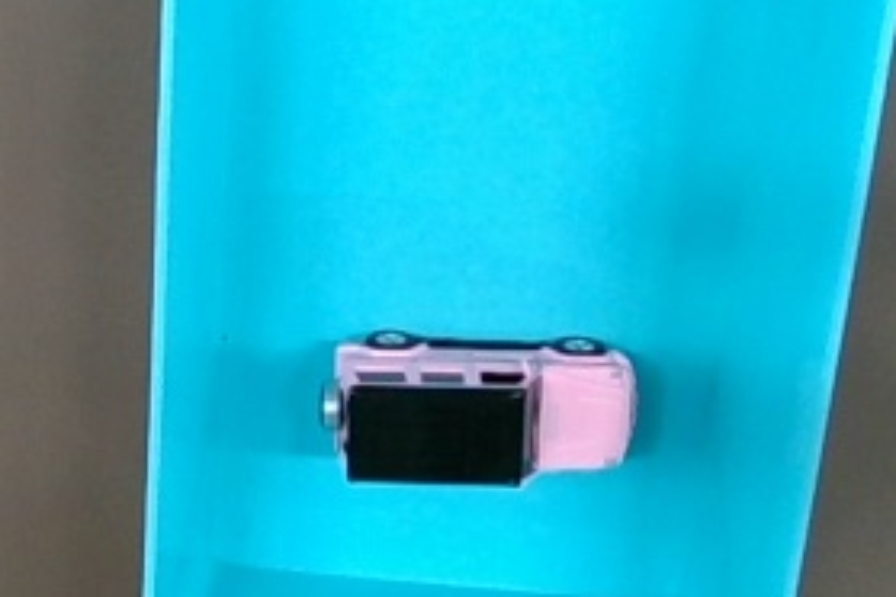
The span of the toy car along its longest direction is 12.8 cm.
The width across the toy car works out to 5.9 cm.
Measured from the camera, the turquoise bin is 51.6 cm away.
